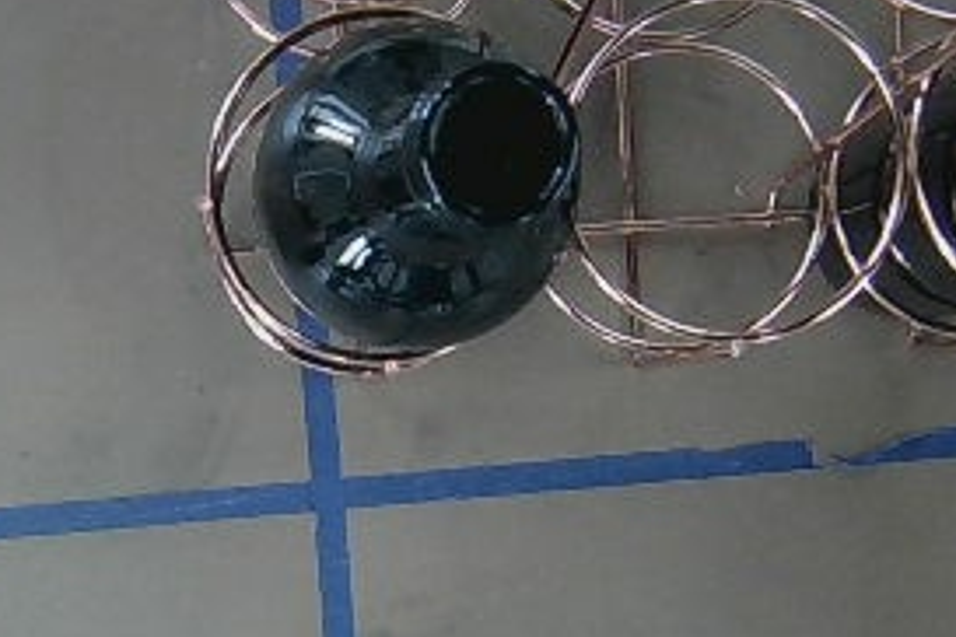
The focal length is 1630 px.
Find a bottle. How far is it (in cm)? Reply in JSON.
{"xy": [421, 152], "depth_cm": 26.0}
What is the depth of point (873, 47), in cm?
51.0
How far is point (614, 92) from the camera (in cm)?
51.1
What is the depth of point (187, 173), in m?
0.513
